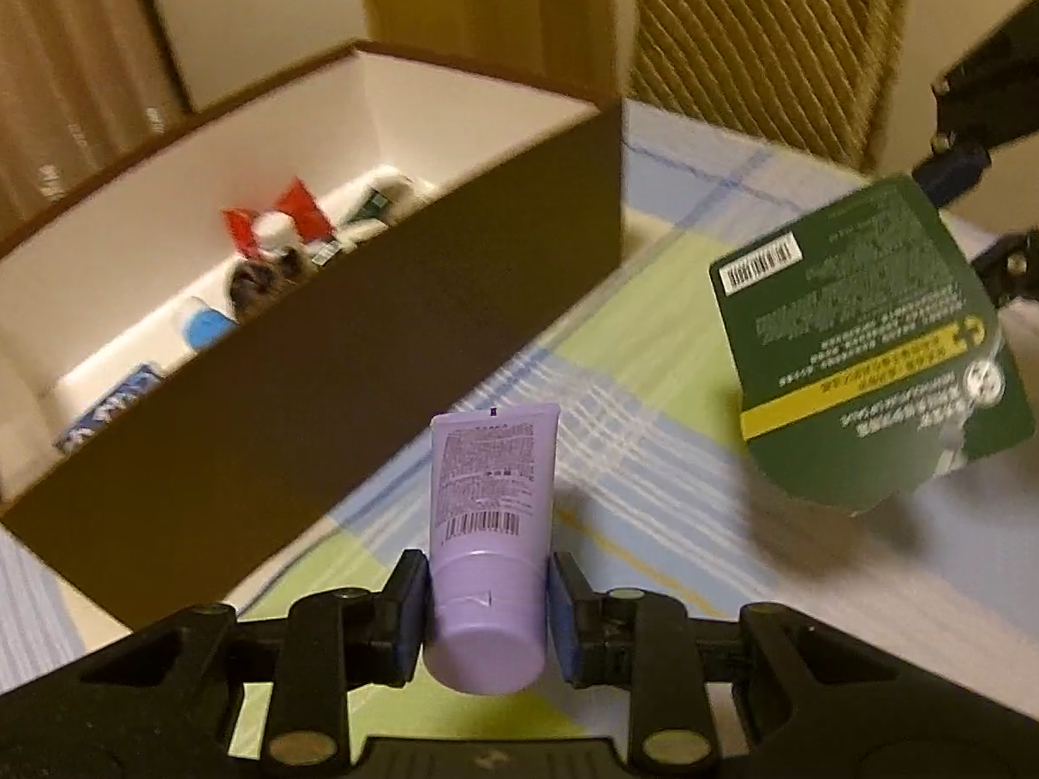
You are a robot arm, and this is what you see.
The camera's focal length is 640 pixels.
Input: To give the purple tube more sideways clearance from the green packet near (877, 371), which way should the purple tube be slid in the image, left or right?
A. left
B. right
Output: A. left
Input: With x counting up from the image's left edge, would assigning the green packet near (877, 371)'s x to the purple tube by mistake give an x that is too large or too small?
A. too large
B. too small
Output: A. too large
